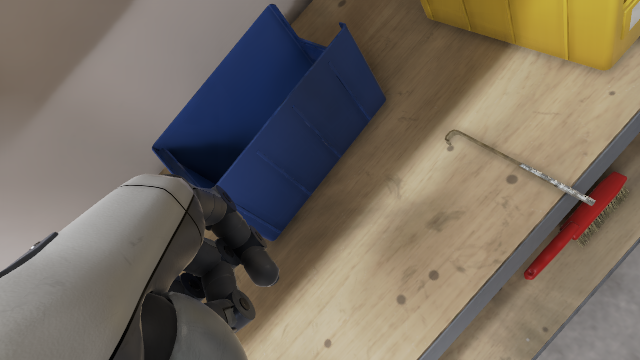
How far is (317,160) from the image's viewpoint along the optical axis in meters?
0.46

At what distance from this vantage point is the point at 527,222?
34.1 cm

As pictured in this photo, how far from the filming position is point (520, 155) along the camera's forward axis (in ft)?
1.22

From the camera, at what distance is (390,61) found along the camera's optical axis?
514 mm

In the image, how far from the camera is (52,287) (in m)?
0.07

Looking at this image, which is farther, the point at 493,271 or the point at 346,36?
the point at 346,36

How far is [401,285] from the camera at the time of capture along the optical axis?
37.3 cm

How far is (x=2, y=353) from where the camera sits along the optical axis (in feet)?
0.20

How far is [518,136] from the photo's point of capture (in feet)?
1.25

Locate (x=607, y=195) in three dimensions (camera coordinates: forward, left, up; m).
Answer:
(0.766, -0.565, -0.030)

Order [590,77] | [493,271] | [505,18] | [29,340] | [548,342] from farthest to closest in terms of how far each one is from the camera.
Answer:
1. [548,342]
2. [505,18]
3. [590,77]
4. [493,271]
5. [29,340]

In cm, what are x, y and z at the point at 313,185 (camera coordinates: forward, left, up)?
(47.1, 0.8, -0.7)

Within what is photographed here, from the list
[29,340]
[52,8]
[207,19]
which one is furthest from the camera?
[207,19]

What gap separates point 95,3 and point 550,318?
944mm

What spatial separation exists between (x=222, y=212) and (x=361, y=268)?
25.6cm

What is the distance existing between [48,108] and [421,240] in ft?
1.72

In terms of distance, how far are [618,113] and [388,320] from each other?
0.28 m

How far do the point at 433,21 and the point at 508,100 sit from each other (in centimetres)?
16.9

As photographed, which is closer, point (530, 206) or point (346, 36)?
point (530, 206)

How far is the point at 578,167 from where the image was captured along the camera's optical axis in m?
0.34

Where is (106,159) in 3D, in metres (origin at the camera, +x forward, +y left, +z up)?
(0.620, 0.340, 0.033)

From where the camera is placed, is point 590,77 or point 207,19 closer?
point 590,77

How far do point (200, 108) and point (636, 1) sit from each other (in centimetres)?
44.7
